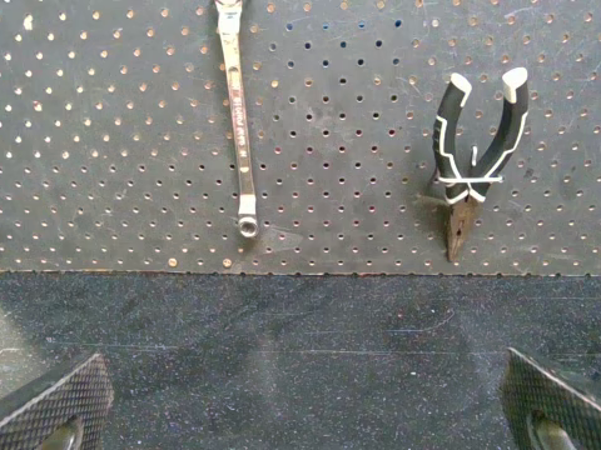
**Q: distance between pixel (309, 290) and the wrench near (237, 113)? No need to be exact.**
0.16 metres

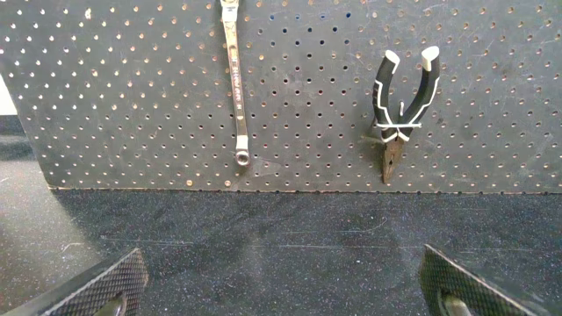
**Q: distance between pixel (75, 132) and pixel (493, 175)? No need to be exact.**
0.53 metres

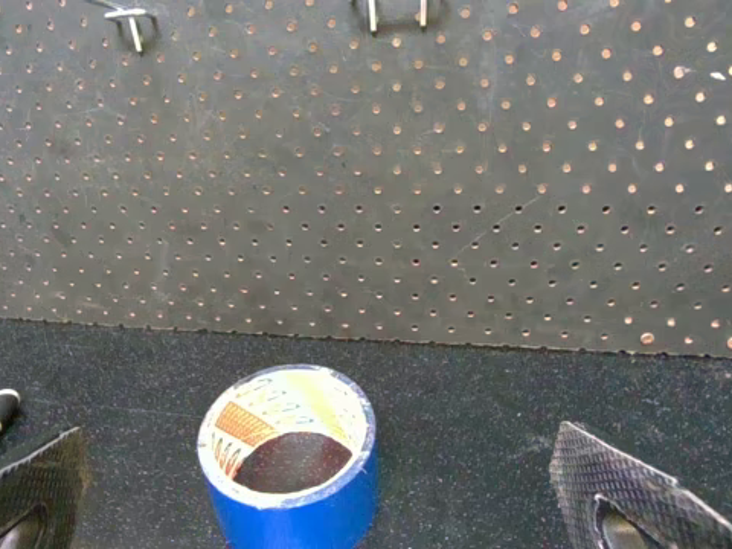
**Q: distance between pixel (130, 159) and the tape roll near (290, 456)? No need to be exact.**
0.24 metres

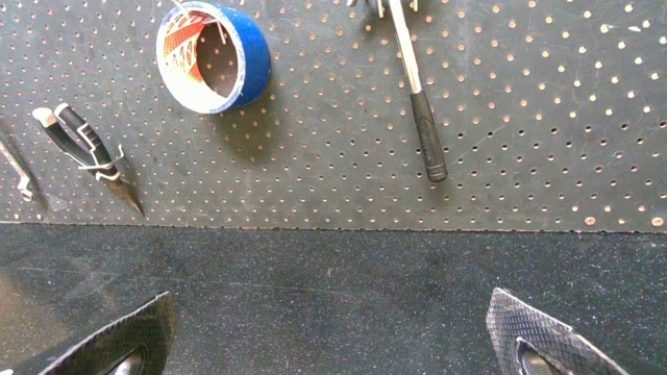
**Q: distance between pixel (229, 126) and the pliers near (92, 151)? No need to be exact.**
0.17 metres

